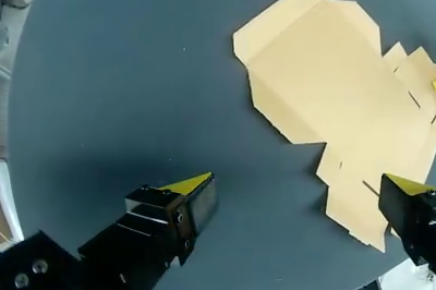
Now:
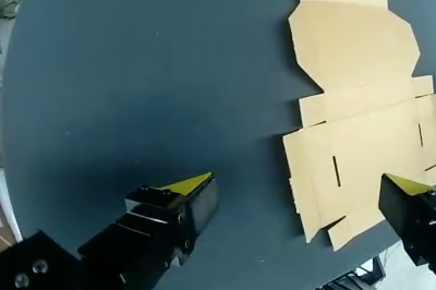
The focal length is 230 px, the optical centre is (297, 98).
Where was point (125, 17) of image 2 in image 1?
[147, 29]
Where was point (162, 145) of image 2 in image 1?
[185, 166]
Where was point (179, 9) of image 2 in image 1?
[204, 25]
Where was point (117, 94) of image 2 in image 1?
[136, 110]
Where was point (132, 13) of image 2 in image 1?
[154, 25]
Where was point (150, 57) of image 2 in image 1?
[174, 74]
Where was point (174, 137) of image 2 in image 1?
[197, 159]
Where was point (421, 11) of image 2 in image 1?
out of view
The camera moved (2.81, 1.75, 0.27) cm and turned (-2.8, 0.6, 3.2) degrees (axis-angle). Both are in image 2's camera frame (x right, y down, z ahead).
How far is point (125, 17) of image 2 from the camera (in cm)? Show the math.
In image 1: (147, 29)
Lens distortion: too large to triangulate
Depth by eye: about 21.6 cm
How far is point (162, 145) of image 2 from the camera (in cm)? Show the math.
In image 1: (185, 166)
Lens distortion: too large to triangulate
Depth by eye: about 21.4 cm
